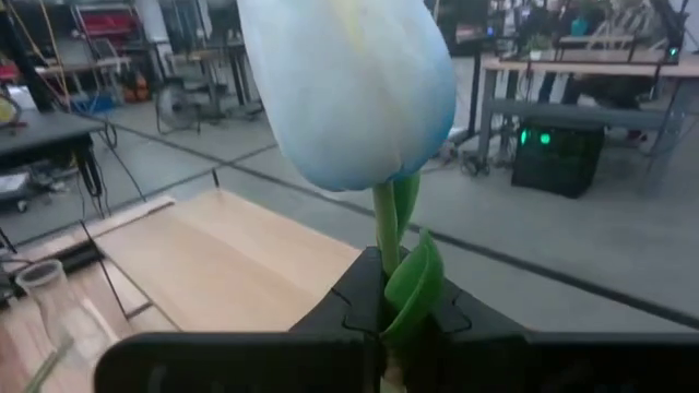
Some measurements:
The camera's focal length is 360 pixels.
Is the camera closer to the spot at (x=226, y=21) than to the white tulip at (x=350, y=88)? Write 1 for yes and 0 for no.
0
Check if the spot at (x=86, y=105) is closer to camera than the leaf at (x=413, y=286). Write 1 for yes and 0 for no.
0
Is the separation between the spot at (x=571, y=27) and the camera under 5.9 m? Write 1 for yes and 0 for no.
1
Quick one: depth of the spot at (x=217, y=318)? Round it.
35 cm
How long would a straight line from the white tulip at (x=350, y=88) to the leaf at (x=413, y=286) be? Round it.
4 cm
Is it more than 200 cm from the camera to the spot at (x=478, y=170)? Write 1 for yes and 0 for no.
1
